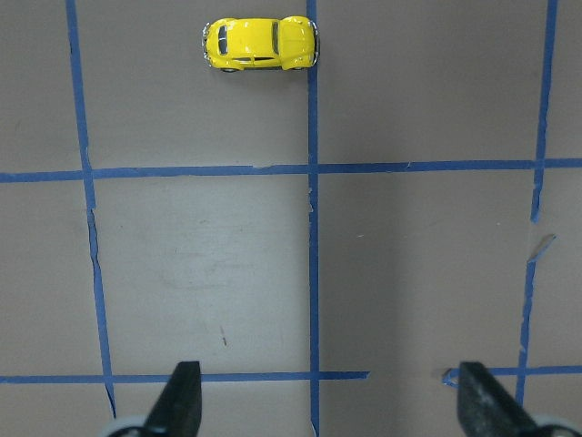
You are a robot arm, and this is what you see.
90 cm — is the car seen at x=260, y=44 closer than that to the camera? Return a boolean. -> true
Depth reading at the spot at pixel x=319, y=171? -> Estimated at 45.4 cm.
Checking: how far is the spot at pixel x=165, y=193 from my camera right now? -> It's about 45.8 cm away.
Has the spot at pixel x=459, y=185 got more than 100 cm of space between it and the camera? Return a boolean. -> false
